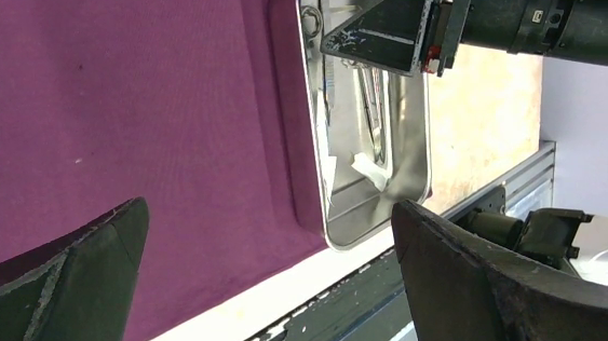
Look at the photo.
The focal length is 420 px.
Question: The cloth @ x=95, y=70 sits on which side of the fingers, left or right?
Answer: left

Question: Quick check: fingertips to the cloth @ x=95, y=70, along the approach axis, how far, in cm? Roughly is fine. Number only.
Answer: 13

